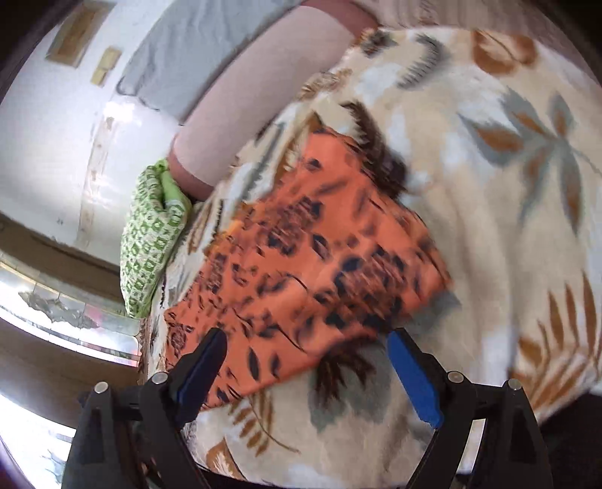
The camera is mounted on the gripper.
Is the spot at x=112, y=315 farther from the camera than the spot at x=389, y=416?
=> Yes.
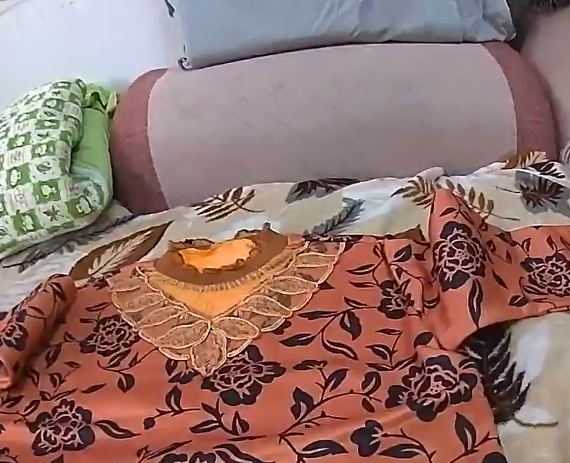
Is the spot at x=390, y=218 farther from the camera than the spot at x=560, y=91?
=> No.
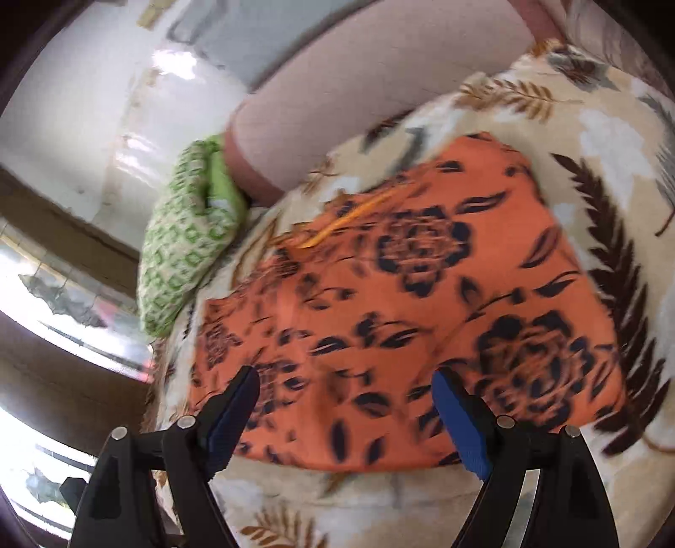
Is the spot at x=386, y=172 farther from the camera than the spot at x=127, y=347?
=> No.
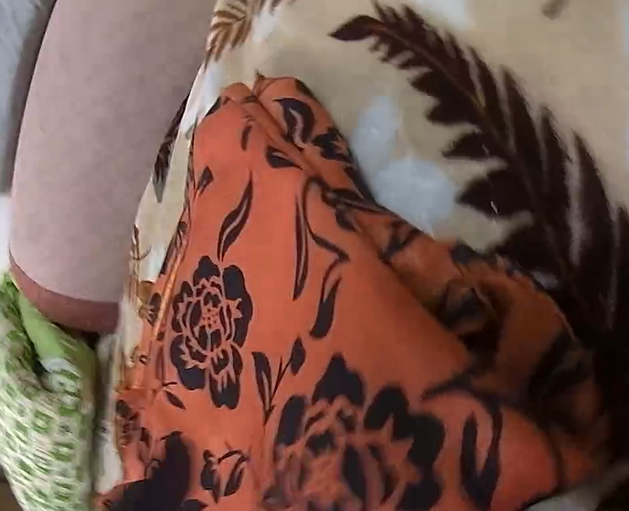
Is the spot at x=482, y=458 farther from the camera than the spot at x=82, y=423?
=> No.
